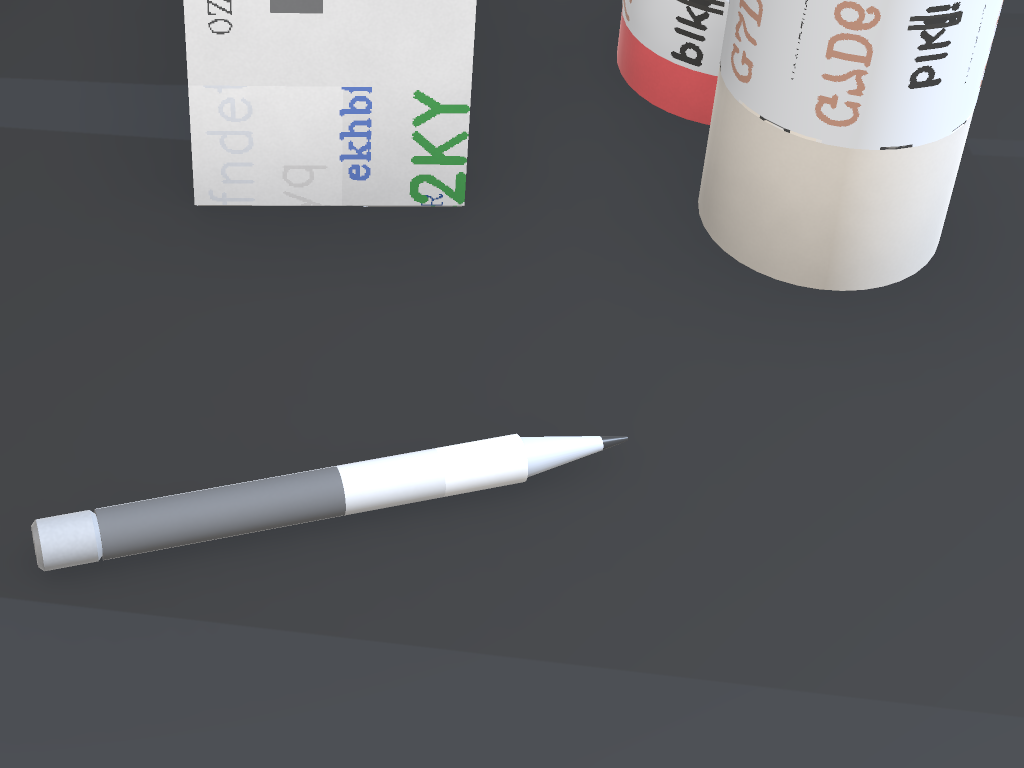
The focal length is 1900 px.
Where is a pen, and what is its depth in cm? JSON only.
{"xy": [301, 497], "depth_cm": 37.3}
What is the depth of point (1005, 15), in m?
0.553
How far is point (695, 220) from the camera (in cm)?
46.6
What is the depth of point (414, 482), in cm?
37.9
